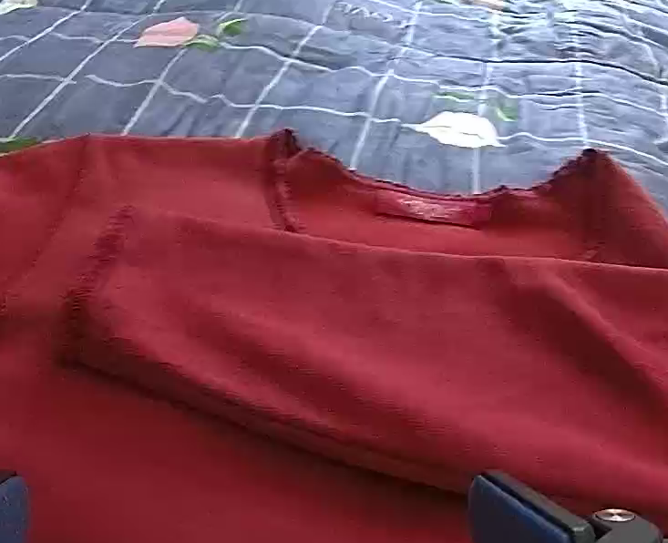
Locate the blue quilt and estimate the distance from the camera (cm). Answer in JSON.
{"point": [333, 4], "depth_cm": 54.2}

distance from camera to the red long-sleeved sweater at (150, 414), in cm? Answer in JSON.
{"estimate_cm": 22.4}

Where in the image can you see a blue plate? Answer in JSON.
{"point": null}

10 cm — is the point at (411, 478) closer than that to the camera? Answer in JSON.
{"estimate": false}

